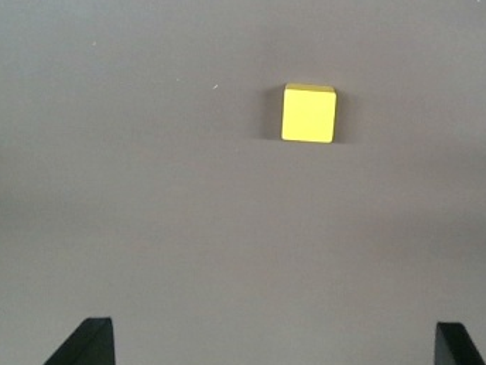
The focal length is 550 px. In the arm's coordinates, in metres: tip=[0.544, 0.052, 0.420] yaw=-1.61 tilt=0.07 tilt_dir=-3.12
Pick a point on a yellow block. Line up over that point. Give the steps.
Yellow block: pixel (310, 105)
Going straight down, the gripper lands at: (299, 125)
Gap right in the image ~ 0.010 m
Gap up in the image ~ 0.019 m
Image right, in the arm's axes = (cos(yaw), sin(yaw)) = (cos(-1.61), sin(-1.61)) = (-0.039, -0.999)
Image up, in the arm's axes = (-sin(yaw), cos(yaw)) = (0.999, -0.039)
Move = gap right * image right + gap up * image up = 0.010 * (-0.039, -0.999) + 0.019 * (0.999, -0.039) = (0.019, -0.011) m
New position = tip + move = (0.544, 0.052) + (0.019, -0.011) = (0.563, 0.041) m
Length of the move = sqrt(0.019**2 + (-0.011)**2) = 0.022 m
Lined up already (within 0.02 m)? 0.022 >= 0.02, so no
